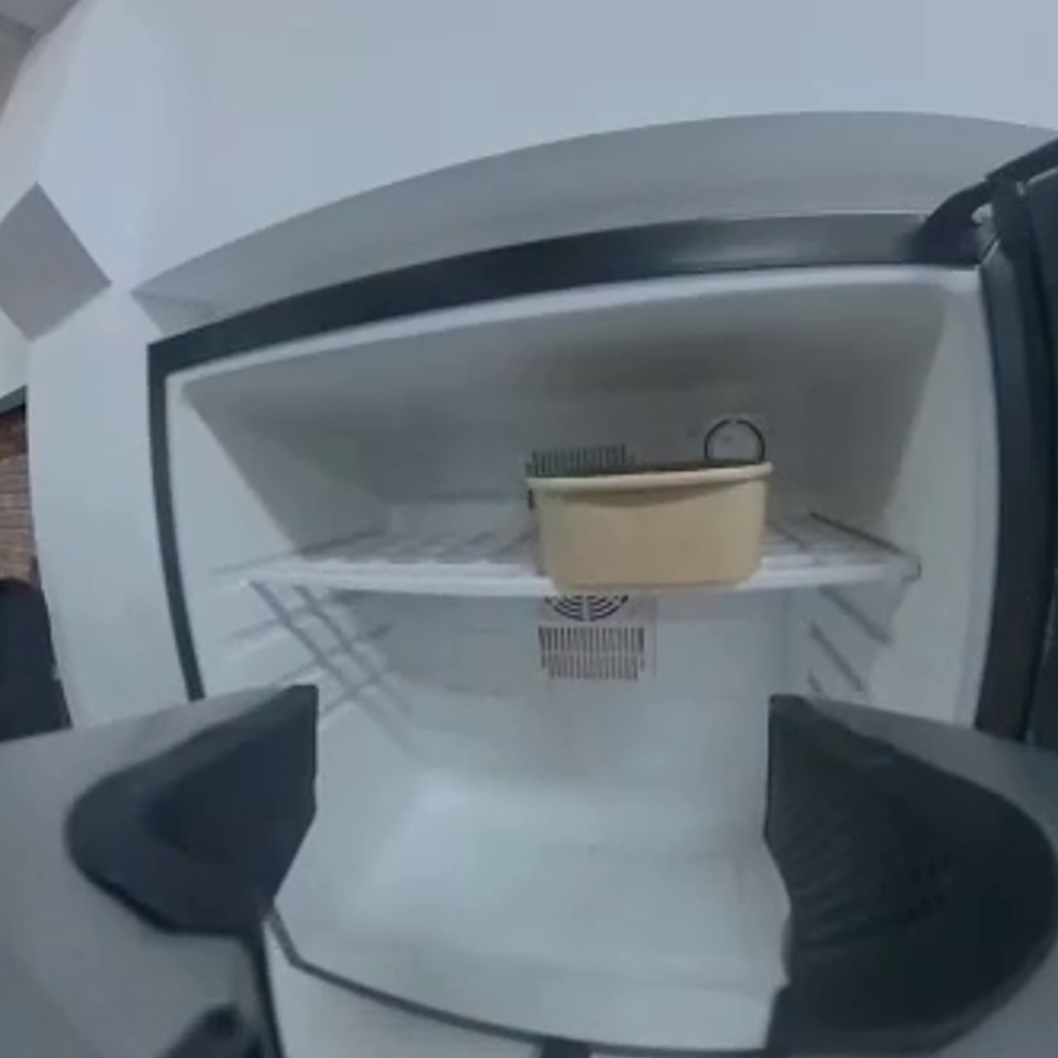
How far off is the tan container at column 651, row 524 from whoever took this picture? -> ~185 mm
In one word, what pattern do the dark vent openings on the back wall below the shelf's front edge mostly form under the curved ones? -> Stripes
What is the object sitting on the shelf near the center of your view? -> It is a tan tub-like container with a rim around its top.
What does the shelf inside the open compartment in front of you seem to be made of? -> White coated wire
